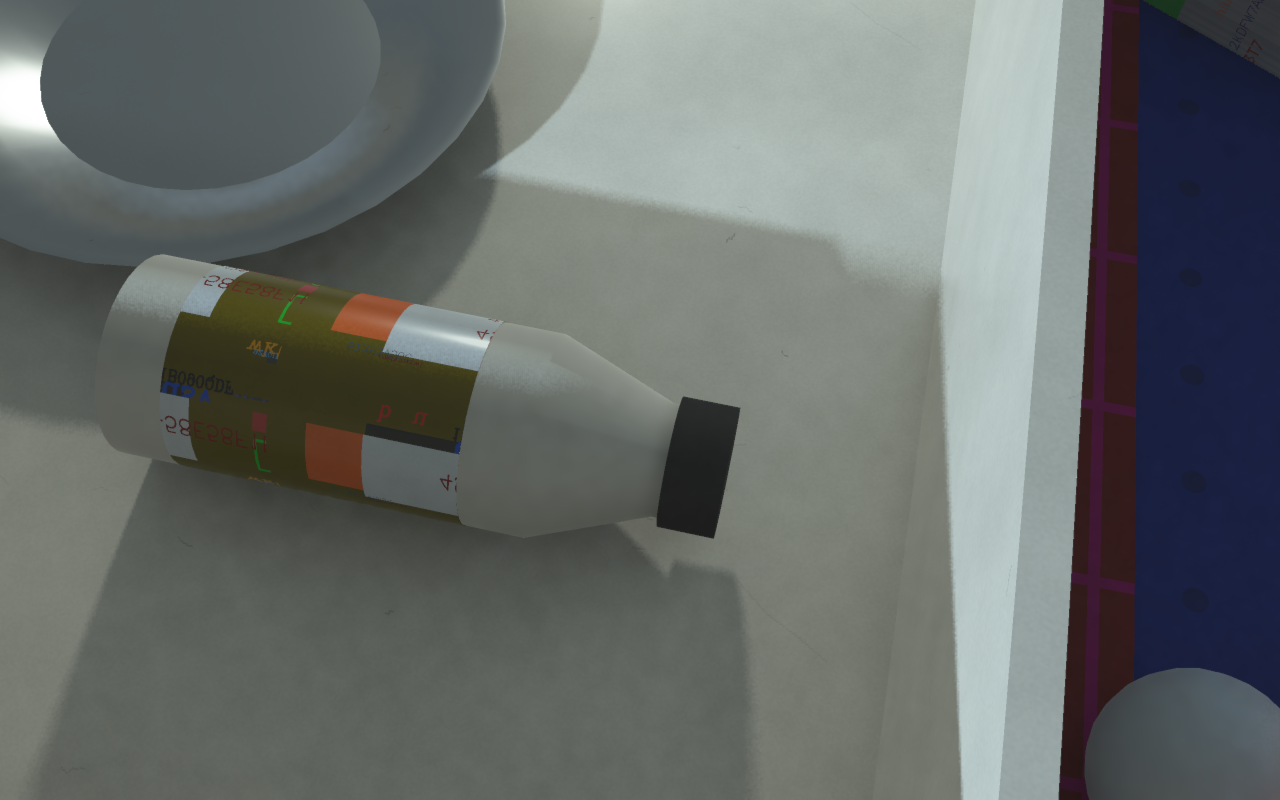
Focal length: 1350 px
> How much distance separates the camera from the point at (1085, 473)?
Relative to the camera, the point at (1085, 473) sits at a depth of 0.335 m.
> Tell me the distance from the viewpoint to the bottle located at (399, 406).
The z-distance from the camera to the bottle located at (399, 406) is 0.286 m.
> How far from the camera would you say the point at (454, 403) is?
The distance between the camera and the point at (454, 403) comes out to 0.285 m.
> Is the point at (1124, 95) more distant from the camera than 0.2 m? Reply YES or NO.
YES
> Work out how far the point at (454, 403) is from the bottle located at (399, 406).
Measured in 3D, the distance from the point at (454, 403) to the bottle located at (399, 406) is 0.012 m.
> Estimate depth: the point at (566, 138).
From where the picture was taken, the point at (566, 138) is about 0.385 m away.
